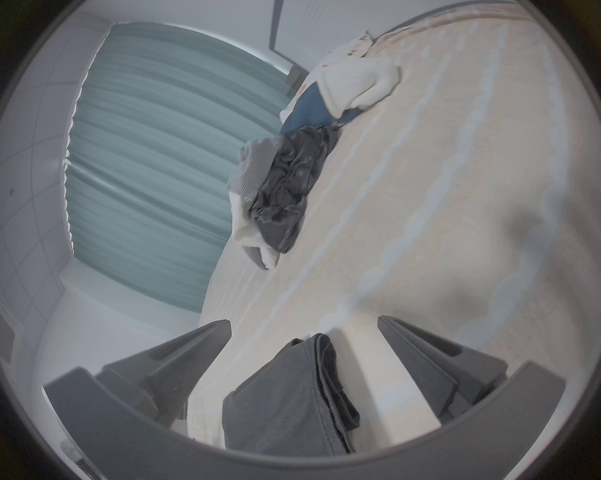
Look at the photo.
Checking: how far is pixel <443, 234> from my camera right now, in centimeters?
8.4 centimeters

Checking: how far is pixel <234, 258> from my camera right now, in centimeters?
67.4 centimeters

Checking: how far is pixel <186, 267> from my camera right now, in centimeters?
179.9 centimeters

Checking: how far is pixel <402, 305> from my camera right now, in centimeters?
9.2 centimeters

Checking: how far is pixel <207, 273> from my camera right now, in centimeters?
191.9 centimeters

